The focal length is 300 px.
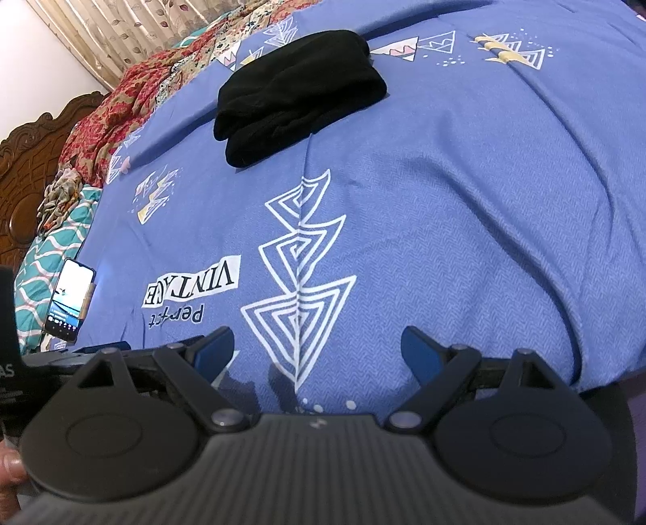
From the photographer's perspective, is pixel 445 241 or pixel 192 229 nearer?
pixel 445 241

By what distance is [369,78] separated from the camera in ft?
0.887

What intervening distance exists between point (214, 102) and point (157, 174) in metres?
0.197

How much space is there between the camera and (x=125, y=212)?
548 mm

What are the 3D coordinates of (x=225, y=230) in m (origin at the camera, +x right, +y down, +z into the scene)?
(-0.094, -0.027, 0.301)

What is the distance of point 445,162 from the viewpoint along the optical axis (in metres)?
0.180

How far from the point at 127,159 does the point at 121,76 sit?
1008mm

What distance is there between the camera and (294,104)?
0.309 m

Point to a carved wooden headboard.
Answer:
(32, 158)

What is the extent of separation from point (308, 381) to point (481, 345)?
0.098 m

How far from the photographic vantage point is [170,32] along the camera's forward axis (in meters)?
1.021

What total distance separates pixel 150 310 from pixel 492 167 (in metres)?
0.353

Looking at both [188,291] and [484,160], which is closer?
[484,160]

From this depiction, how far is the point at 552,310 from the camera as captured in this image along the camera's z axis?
11.5cm

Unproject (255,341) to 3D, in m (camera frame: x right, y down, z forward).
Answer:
(-0.042, 0.059, 0.200)

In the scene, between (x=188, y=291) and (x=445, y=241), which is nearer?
(x=445, y=241)

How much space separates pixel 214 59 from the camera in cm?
58.5

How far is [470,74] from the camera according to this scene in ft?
0.799
